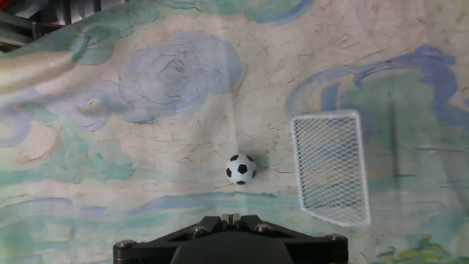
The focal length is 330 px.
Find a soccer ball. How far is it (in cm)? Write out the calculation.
Pixel: (242, 171)
Edge pixels: (241, 154), (241, 184)
Size in pixels = 184 - 154 = 30 px
Actual size ~ 3.3 cm
Distance from the camera = focal length * actual size / size in pixels = 330 * 3.3 / 30 = 36.3 cm
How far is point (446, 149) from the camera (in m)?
0.37
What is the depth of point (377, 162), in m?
0.38
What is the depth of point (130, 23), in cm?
39.6
